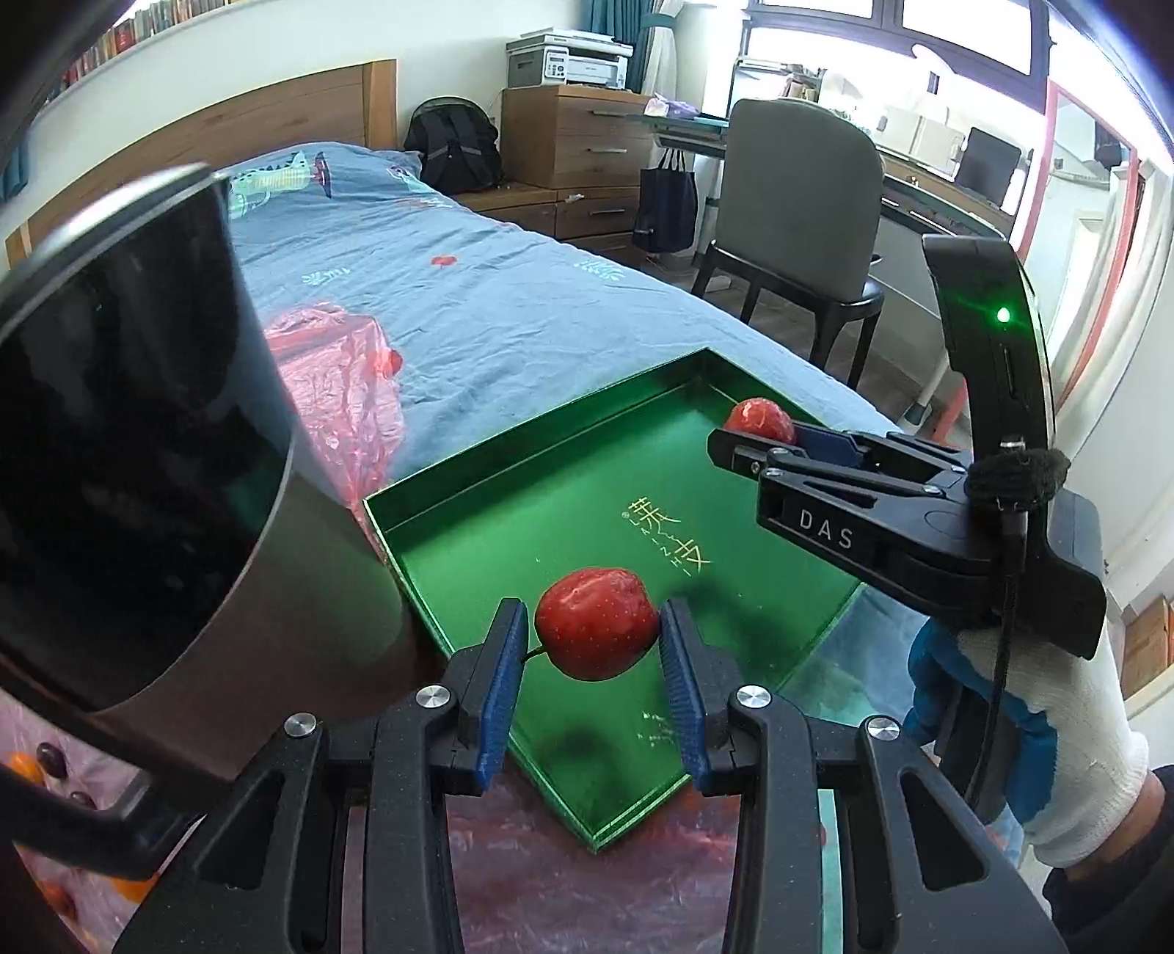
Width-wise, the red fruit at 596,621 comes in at 3.0 centimetres.
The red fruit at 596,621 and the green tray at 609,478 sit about 19.8 centimetres from each other.
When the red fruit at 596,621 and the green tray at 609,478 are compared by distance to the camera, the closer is the red fruit.
